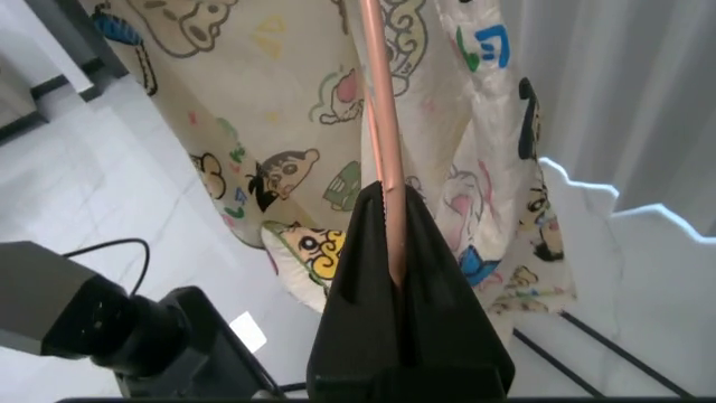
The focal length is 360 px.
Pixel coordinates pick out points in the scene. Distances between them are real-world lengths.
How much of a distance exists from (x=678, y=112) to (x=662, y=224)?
1.363 feet

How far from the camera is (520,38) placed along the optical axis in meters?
1.214

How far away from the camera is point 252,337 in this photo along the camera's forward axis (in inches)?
52.04

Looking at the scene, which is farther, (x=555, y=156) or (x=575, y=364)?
(x=555, y=156)

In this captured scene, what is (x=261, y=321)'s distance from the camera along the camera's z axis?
1.360 metres

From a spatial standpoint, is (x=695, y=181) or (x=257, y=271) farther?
(x=257, y=271)

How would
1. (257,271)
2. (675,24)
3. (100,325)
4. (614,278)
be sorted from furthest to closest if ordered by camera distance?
(257,271)
(614,278)
(675,24)
(100,325)

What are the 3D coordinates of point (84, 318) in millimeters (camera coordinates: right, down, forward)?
(-274, 119, 366)

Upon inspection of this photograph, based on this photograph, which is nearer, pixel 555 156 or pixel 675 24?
pixel 675 24

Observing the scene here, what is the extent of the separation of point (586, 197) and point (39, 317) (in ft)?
5.138

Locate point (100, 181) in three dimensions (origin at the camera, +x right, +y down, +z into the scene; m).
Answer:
(-1.640, -0.126, 2.331)

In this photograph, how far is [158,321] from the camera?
0.453 metres

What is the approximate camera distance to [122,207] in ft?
6.830

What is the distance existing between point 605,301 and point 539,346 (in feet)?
0.853

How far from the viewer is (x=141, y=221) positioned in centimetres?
195.5

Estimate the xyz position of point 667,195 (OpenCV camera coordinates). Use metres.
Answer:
(1.031, -0.020, 1.183)

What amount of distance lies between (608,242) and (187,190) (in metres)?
1.961

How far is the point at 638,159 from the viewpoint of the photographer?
3.841ft

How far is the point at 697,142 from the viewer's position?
40.10 inches

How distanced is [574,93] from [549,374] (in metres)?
0.894

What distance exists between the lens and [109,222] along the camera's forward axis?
2.032 meters

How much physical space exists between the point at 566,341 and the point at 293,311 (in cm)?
89.8

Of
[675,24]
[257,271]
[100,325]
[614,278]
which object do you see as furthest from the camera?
[257,271]
